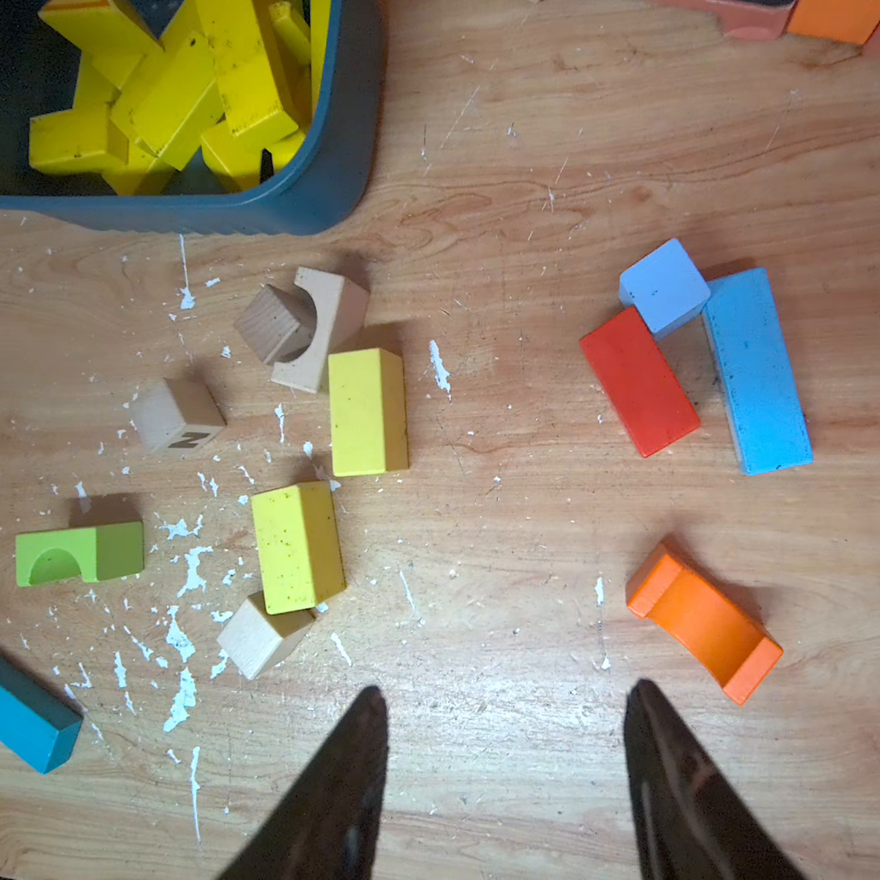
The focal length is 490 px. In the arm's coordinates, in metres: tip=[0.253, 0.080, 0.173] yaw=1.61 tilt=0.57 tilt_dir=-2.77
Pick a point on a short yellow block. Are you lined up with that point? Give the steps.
Short yellow block: pixel (367, 374)
Where the gripper would land: (581, 561)
Offset right in the image ≈ -0.105 m
Offset up in the image ≈ 0.088 m
Image right, in the arm's axes = (cos(yaw), sin(yaw)) = (cos(1.61), sin(1.61)) = (-0.039, 0.999)
Image up, in the arm's axes = (-sin(yaw), cos(yaw)) = (-0.999, -0.039)
Move = offset right · image right + offset up · image up = -0.105 · (-0.039, 0.999) + 0.088 · (-0.999, -0.039) = (-0.084, -0.108) m
Target = tip + move = (0.253, 0.080) + (-0.084, -0.108) = (0.169, -0.028) m
Distance to move = √((-0.084)² + (-0.108)²) = 0.137 m
Lined up (within 0.02 m)? 0.137 ≥ 0.02, so no
